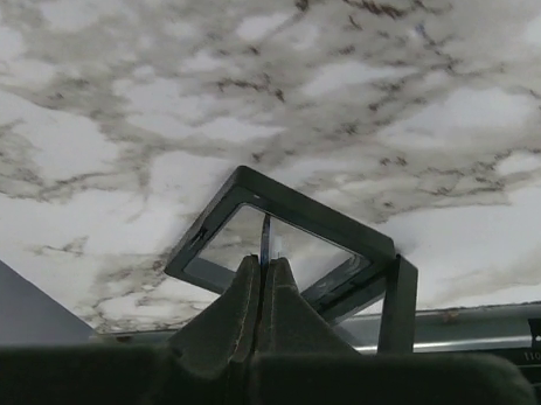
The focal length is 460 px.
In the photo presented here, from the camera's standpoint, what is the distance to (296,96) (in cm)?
13.2

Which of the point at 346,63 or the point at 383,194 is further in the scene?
the point at 383,194

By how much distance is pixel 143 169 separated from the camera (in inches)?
6.41

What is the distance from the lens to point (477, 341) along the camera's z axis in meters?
0.237

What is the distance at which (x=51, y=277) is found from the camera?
23.0 centimetres

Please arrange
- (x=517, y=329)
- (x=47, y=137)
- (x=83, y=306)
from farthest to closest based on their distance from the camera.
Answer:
(x=83, y=306) > (x=517, y=329) > (x=47, y=137)

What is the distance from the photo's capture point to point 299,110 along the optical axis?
0.135m

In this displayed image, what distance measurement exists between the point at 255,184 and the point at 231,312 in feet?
0.216

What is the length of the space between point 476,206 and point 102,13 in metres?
0.131

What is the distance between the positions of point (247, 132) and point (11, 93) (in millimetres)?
74

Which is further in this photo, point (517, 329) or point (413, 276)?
point (517, 329)

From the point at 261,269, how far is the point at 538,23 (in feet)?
0.308

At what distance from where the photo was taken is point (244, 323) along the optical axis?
0.090 m

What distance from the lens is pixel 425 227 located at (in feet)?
0.552

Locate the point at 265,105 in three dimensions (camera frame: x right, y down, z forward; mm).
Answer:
(-1, -29, 136)

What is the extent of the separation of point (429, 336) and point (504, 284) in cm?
7.0

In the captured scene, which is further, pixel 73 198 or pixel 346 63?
pixel 73 198

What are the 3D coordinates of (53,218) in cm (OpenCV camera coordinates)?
(-9.0, 0.7, 19.2)

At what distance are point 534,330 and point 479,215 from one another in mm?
110

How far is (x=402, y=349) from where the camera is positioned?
161 mm

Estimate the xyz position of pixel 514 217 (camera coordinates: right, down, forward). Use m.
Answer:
(0.087, 0.005, 0.159)

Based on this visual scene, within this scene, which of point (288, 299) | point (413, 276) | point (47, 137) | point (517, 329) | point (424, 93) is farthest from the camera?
point (517, 329)

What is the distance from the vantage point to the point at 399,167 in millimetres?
148
